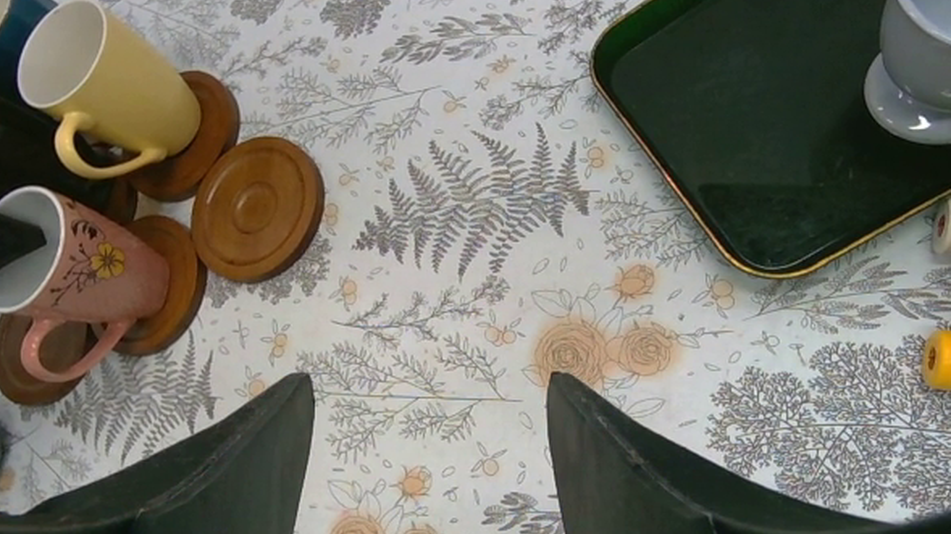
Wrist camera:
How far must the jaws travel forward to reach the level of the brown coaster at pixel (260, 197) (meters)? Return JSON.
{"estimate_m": 0.275}

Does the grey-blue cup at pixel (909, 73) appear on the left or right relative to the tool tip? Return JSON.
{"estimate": "right"}

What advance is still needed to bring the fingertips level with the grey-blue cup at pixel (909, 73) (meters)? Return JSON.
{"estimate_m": 0.165}

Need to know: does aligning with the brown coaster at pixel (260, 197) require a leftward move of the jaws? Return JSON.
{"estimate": true}

